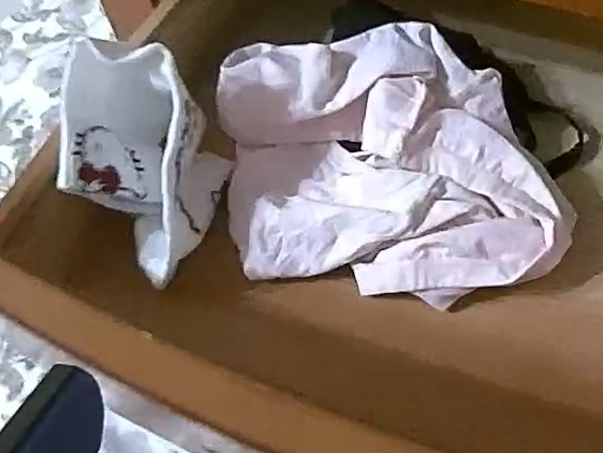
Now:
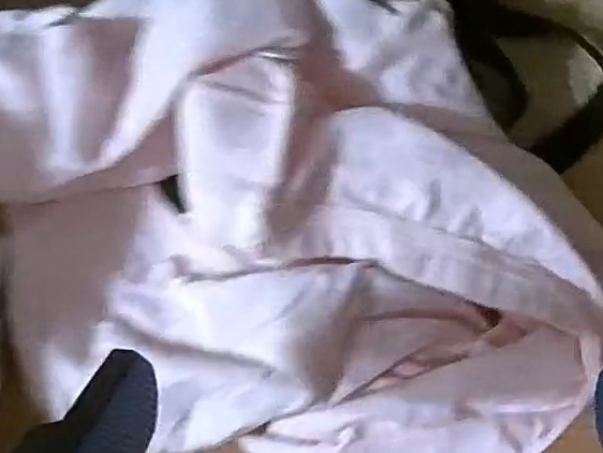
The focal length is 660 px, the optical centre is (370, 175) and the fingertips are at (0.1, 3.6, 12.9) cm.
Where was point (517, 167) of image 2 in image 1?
[523, 151]
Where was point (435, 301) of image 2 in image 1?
[474, 197]
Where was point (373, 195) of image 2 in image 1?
[453, 147]
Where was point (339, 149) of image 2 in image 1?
[441, 124]
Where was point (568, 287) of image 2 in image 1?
[541, 205]
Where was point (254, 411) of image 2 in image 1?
[377, 232]
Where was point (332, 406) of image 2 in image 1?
[415, 236]
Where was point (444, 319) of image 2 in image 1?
[477, 205]
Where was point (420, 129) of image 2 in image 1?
[480, 123]
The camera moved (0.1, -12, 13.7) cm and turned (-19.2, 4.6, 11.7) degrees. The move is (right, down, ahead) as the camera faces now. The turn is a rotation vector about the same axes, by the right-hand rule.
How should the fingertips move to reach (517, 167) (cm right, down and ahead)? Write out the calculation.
Same point in image 1: (523, 151)
Lens distortion: small
Without the rotation = (523, 151) rotated by (19.2, -4.6, -11.7) degrees = (446, -107)
Parallax in y = -107 - 167 = -274 px
Pixels from centre = -107 - 175 = -282 px
Depth = (focal length × move down - pixels from centre × move ahead) / parallax = (660 × (-12) - (-282) × 13.7) / (-274) = (-7920 - (-3863.4)) / (-274) = -4056.6 / (-274) = 14.8 cm
Right of the camera = (x - centre x) × depth / focal length = (517 - 370) × 14.8 / 660 = 3.3 cm
Down from the camera = (y - centre y) × depth / focal length = (167 - 175) × 14.8 / 660 = -0.2 cm
Offset = (right, down, depth) - fingertips = (3.3, -0.2, 14.8) - (0.1, 3.6, 12.9) = (3.2, -3.8, 1.9) cm
Between the fingers? no
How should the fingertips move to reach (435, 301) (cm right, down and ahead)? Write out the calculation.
Same point in image 1: (474, 197)
Lens distortion: small
Without the rotation = (474, 197) rotated by (19.2, -4.6, -11.7) degrees = (403, -46)
Parallax in y = -46 - 301 = -347 px
Pixels from centre = -46 - 175 = -221 px
Depth = (focal length × move down - pixels from centre × move ahead) / parallax = (660 × (-12) - (-221) × 13.7) / (-347) = (-7920 - (-3027.7)) / (-347) = -4892.3 / (-347) = 14.1 cm
Right of the camera = (x - centre x) × depth / focal length = (435 - 370) × 14.1 / 660 = 1.4 cm
Down from the camera = (y - centre y) × depth / focal length = (301 - 175) × 14.1 / 660 = 2.7 cm
Offset = (right, down, depth) - fingertips = (1.4, 2.7, 14.1) - (0.1, 3.6, 12.9) = (1.3, -0.9, 1.2) cm
Between the fingers? maybe
